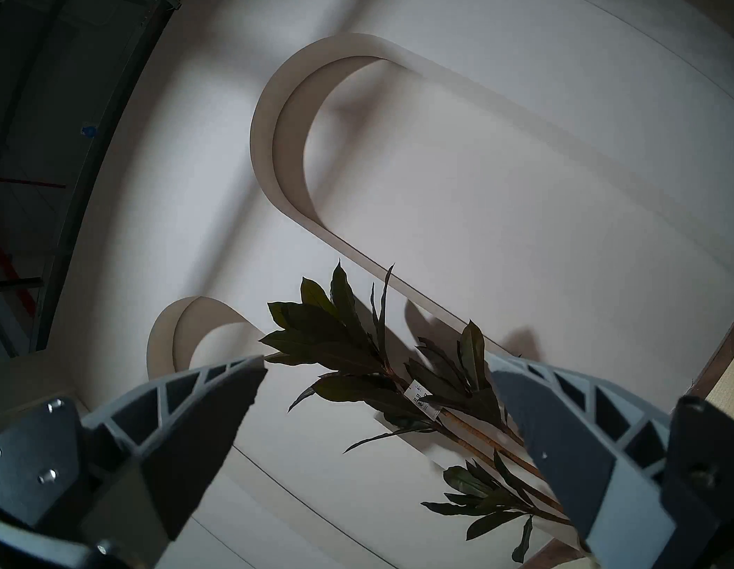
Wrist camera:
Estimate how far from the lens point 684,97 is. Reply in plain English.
0.9 metres.
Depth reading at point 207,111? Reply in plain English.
The depth is 1.4 metres.
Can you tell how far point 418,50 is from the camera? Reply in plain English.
About 1.2 metres.
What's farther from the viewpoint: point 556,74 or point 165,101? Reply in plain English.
The farther one is point 165,101.
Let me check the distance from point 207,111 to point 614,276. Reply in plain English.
It comes to 1.9 metres.
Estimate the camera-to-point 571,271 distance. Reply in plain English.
Its depth is about 1.3 metres.
